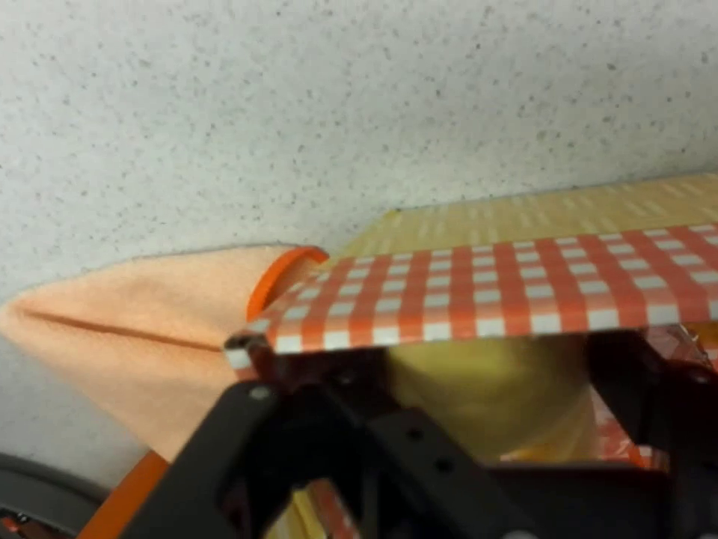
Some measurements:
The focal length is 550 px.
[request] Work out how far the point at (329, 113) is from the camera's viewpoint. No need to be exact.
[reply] Its depth is about 193 mm.
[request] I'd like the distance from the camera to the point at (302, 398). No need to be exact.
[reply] 123 mm or so.
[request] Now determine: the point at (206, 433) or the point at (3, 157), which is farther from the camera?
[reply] The point at (3, 157) is farther.
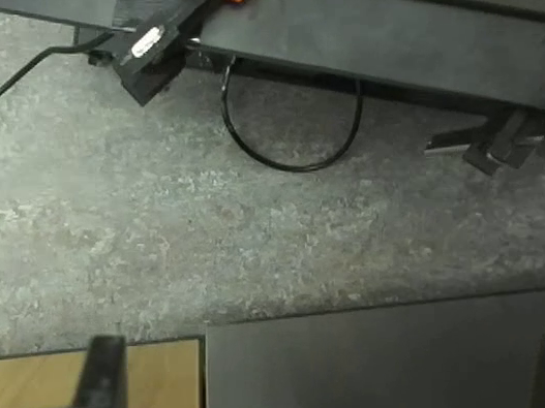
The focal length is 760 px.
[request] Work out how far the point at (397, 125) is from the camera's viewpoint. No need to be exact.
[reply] Its depth is about 1186 mm.
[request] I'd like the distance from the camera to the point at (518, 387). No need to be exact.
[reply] 642 mm or so.
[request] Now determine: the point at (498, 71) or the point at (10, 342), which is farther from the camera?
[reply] The point at (10, 342) is farther.
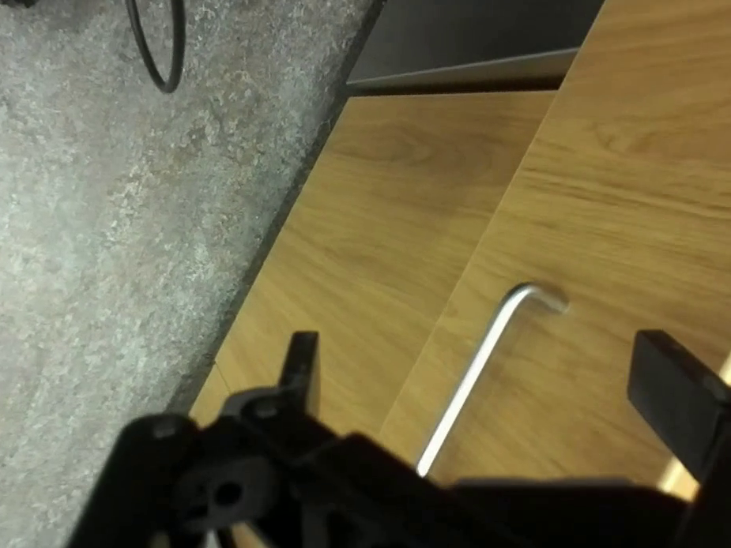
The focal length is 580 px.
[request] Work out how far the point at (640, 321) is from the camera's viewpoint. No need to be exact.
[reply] Its depth is about 226 mm.
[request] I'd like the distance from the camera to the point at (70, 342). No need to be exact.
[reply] 904 mm or so.
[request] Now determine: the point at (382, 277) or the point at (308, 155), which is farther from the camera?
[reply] The point at (308, 155) is farther.
